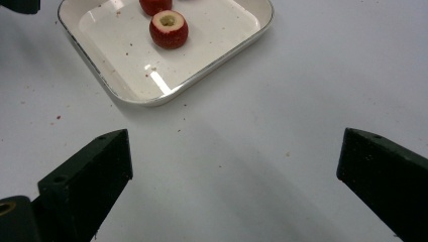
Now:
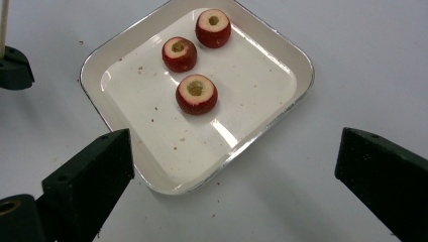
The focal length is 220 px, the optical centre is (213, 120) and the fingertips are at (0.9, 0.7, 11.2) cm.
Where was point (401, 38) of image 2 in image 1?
out of view
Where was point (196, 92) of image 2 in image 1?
[168, 25]
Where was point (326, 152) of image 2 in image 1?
[283, 80]
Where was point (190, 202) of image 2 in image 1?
[158, 119]
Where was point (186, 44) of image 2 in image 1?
out of view
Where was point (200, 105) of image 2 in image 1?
[171, 33]
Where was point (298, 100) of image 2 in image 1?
[257, 32]
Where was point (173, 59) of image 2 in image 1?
[149, 1]
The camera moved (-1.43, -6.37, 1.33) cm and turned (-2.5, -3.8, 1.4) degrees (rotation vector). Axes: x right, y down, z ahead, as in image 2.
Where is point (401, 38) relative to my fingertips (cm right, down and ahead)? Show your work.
Match in image 1: out of view, so can't triangulate
Depth ≈ 18.5 cm
Right of the camera = (x - centre x) · depth / focal length = (401 - 213) · 18.5 / 220 = 15.8 cm
Down from the camera = (y - centre y) · depth / focal length = (38 - 120) · 18.5 / 220 = -6.9 cm
Offset = (right, down, depth) - fingertips = (15.8, -6.9, 18.5) - (0.9, 0.7, 11.2) = (14.9, -7.6, 7.3) cm
Would the fingertips close on that exact spot? no
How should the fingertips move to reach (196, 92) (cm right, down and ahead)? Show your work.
Match in image 1: (168, 25)
Lens distortion: small
With the camera's turn undone = (168, 25) rotated by (2.5, 3.8, -1.4) degrees = (180, 16)
Shift in y = 16 - 92 = -76 px
Pixels from centre = 16 - 120 = -104 px
Depth = (focal length · move down - pixels from centre · move ahead) / shift = (220 · (-6.37) - (-104) · 1.33) / (-76) = (-1401.4 - (-138.32)) / (-76) = -1263.08 / (-76) = 16.6 cm
Right of the camera = (x - centre x) · depth / focal length = (196 - 213) · 16.6 / 220 = -1.3 cm
Down from the camera = (y - centre y) · depth / focal length = (92 - 120) · 16.6 / 220 = -2.1 cm
Offset = (right, down, depth) - fingertips = (-1.3, -2.1, 16.6) - (0.9, 0.7, 11.2) = (-2.2, -2.8, 5.4) cm
Would the fingertips close on that exact spot? no
